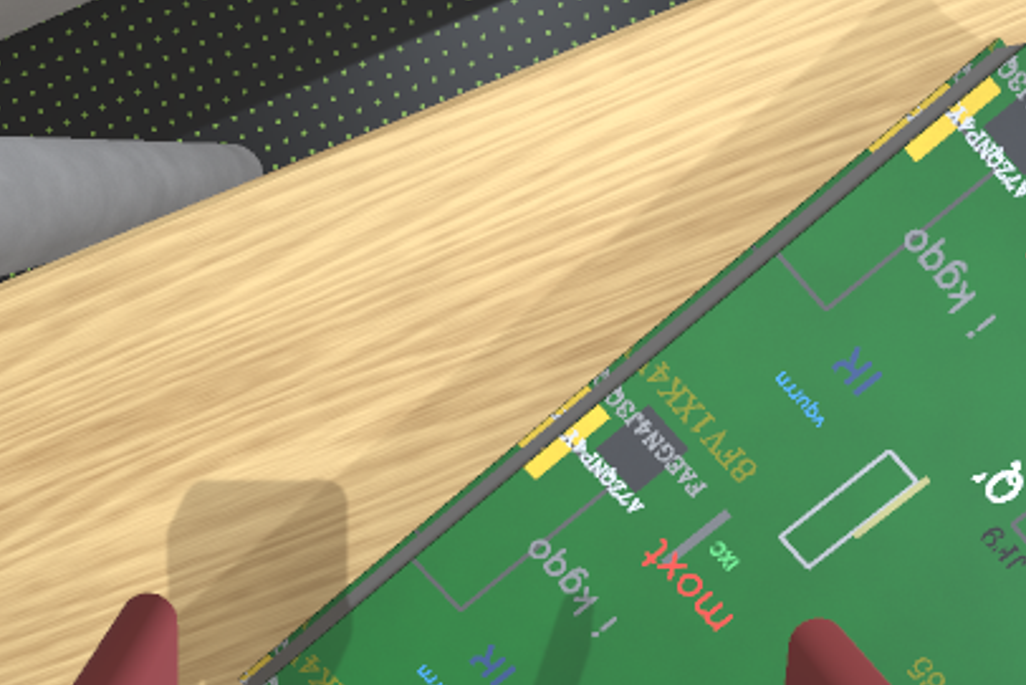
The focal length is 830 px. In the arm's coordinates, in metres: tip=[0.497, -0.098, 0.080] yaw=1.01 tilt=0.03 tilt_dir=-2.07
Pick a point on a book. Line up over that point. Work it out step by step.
Book: at (885, 471)
Where the gripper would land: (462, 412)
Error right in the picture ≈ 0.098 m
Error up in the picture ≈ -0.005 m
Picture right, in the arm's axes = (cos(yaw), sin(yaw)) = (cos(1.01), sin(1.01)) = (0.532, 0.847)
Picture up, in the arm's axes = (-sin(yaw), cos(yaw)) = (-0.847, 0.532)
Move = error right × picture right + error up × picture up = 0.098 × (0.532, 0.847) + (-0.005) × (-0.847, 0.532) = (0.056, 0.080) m
Goal = tip + move = (0.497, -0.098) + (0.056, 0.080) = (0.553, -0.018) m
Length of the move = √(0.056² + 0.080²) = 0.098 m
Lined up to begin with (within 0.02 m)? 0.098 ≥ 0.02, so no
